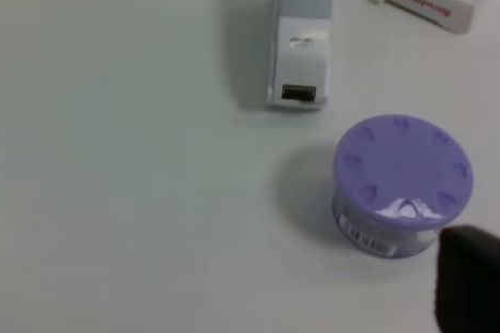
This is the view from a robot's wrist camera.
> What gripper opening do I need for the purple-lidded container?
about 0.073 m
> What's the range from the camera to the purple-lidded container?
about 0.376 m
